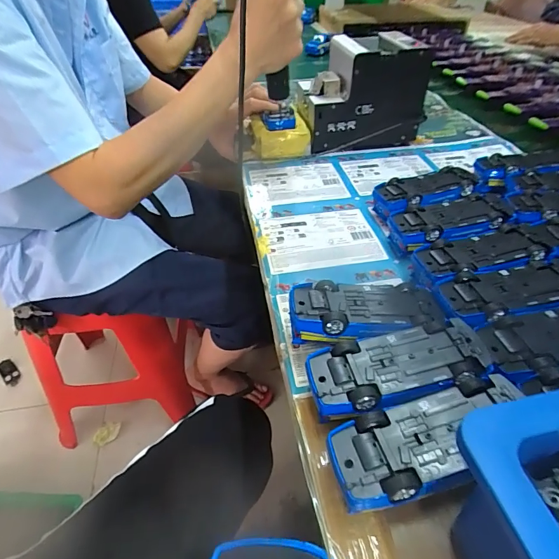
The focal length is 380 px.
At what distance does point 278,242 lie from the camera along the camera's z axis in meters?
0.455

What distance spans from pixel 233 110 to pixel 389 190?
367mm

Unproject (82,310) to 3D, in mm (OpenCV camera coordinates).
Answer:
(-363, 57, 699)

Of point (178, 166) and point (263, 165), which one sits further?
point (263, 165)

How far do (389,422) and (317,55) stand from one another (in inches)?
46.48

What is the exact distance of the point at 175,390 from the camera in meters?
0.966

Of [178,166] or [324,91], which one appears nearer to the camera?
[178,166]

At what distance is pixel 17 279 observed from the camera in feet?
2.099

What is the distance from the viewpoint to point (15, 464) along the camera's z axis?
3.299 feet

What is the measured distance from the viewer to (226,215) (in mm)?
887

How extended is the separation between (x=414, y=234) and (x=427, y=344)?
0.155m

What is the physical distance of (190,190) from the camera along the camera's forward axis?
0.854 meters

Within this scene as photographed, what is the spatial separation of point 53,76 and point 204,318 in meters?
0.445

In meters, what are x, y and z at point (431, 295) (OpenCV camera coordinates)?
(0.135, 0.014, 0.338)

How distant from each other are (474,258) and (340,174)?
0.276 meters

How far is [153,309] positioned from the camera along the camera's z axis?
2.321ft

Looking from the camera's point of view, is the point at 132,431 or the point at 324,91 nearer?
the point at 324,91

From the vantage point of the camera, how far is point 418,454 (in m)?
0.233

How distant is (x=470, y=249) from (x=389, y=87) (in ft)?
1.132

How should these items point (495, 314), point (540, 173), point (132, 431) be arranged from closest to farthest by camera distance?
point (495, 314) → point (540, 173) → point (132, 431)

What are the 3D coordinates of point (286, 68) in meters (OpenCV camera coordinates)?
(0.009, -0.296, 0.533)

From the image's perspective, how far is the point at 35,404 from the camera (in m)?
1.091

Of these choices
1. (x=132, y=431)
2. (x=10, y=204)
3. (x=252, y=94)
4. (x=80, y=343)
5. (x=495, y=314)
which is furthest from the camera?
(x=80, y=343)
